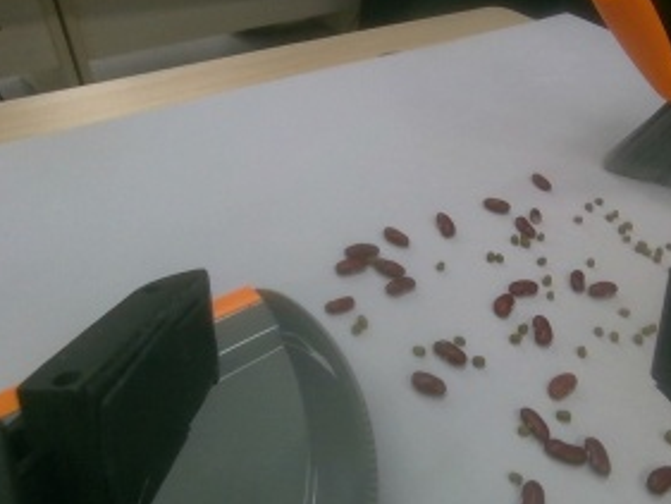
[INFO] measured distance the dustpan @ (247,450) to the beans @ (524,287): 0.153 m
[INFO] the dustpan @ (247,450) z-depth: 0.194 m
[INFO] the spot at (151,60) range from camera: 1.486 m
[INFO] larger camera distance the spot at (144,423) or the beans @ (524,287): The beans @ (524,287)
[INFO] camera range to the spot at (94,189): 0.307 m
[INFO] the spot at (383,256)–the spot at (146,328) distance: 0.207 m
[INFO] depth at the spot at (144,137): 0.348 m
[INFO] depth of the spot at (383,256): 0.275 m
